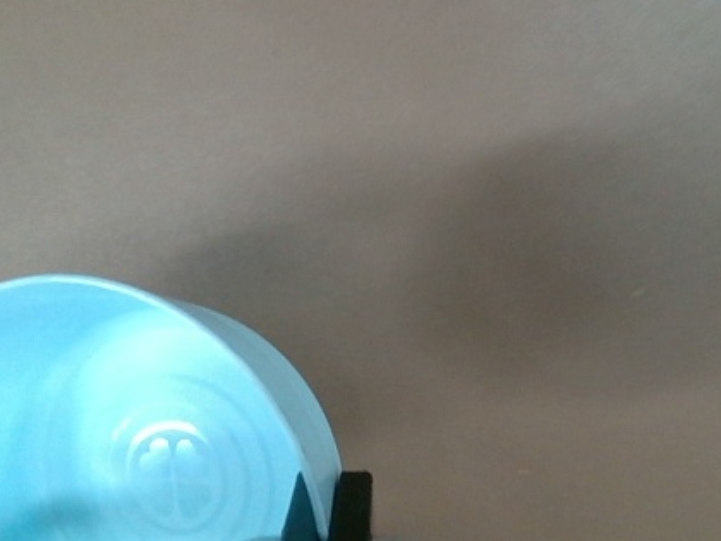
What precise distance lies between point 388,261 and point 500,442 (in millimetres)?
100

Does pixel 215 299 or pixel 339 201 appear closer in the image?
pixel 339 201

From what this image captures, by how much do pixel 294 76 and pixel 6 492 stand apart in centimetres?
19.9

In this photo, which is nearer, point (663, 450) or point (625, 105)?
point (625, 105)

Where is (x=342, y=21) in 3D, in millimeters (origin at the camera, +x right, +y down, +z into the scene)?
(-8, -109, 290)

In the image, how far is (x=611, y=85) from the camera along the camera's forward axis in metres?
0.266

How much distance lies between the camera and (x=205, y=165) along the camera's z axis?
1.054ft

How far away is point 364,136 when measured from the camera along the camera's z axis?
11.72 inches

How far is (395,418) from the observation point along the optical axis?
12.71 inches

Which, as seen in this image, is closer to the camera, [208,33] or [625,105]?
[625,105]

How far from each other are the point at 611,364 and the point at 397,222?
11.4 cm

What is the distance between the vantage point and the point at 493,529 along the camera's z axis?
0.323m

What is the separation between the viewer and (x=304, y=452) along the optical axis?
14.7 cm

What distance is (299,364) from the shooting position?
1.084 ft

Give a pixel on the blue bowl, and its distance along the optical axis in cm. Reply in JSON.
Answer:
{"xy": [84, 452], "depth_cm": 21.4}

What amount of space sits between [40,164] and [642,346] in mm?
301

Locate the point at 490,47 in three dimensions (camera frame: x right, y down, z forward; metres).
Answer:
(0.054, -0.094, 0.276)

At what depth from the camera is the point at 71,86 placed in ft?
1.069
